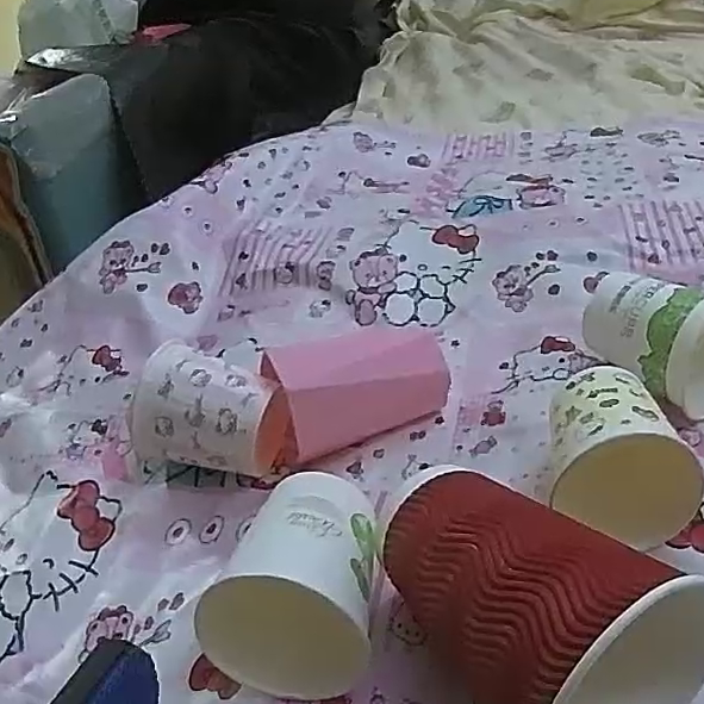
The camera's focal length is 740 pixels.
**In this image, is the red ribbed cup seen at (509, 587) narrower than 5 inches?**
yes

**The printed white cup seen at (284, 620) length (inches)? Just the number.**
3.8

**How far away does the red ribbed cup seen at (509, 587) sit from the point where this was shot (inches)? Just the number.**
9.4

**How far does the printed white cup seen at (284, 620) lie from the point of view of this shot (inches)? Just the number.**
10.4

